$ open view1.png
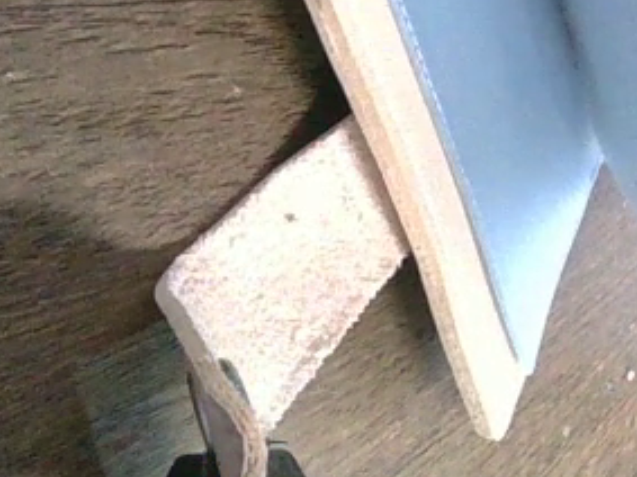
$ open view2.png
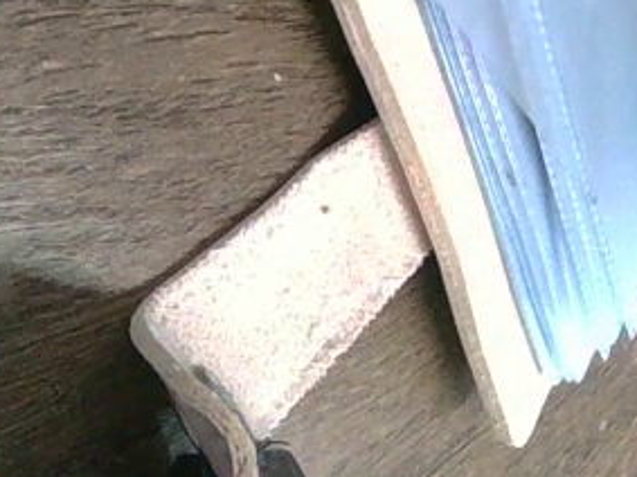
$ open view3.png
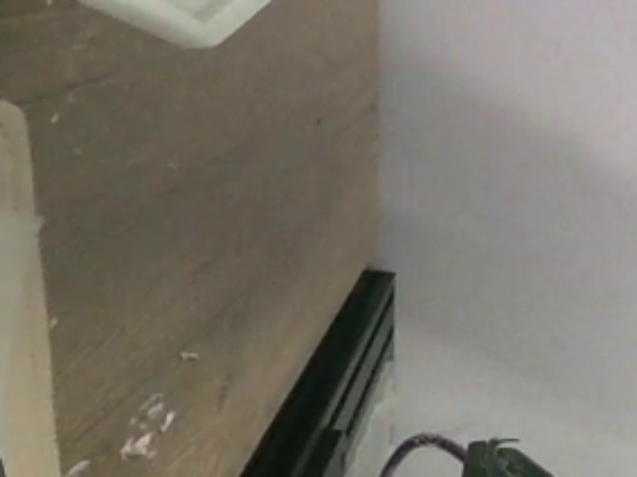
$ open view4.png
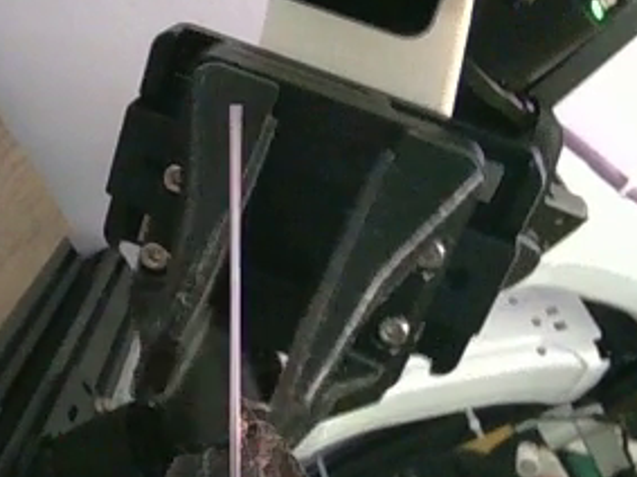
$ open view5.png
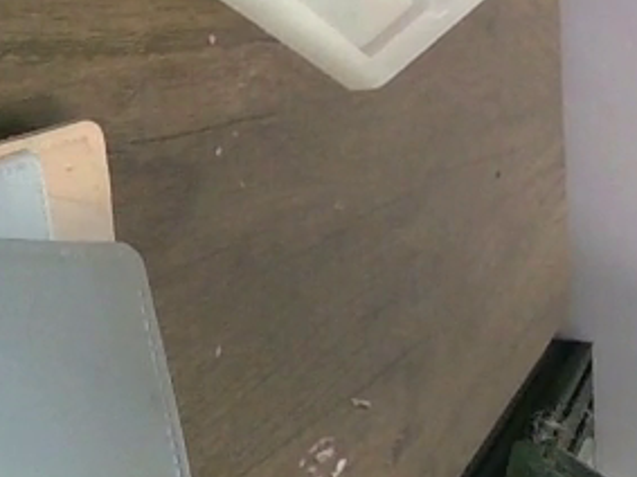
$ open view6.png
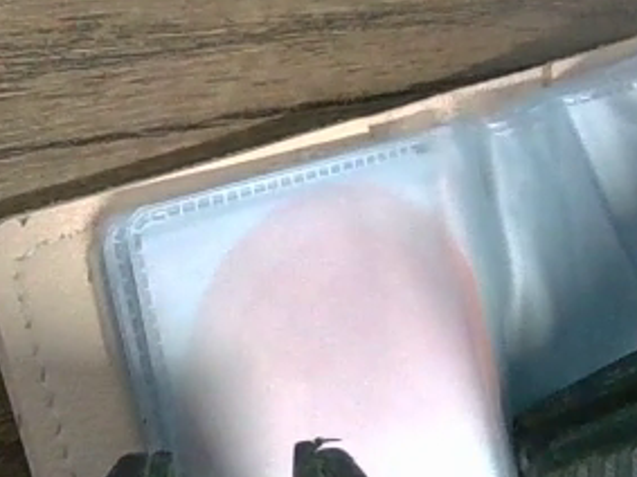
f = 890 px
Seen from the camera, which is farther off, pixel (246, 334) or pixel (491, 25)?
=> It would be pixel (491, 25).
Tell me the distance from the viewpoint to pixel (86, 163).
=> Estimated at 10.0 centimetres.
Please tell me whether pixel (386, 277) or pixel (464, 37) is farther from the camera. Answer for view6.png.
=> Pixel (464, 37) is farther.
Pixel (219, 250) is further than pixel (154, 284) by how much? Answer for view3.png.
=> My estimate is 5.6 centimetres.
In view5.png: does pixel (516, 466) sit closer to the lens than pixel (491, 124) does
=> Yes.
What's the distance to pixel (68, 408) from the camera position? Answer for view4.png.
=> It's about 54.5 centimetres away.
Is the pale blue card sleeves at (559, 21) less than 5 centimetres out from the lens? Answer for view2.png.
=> No.
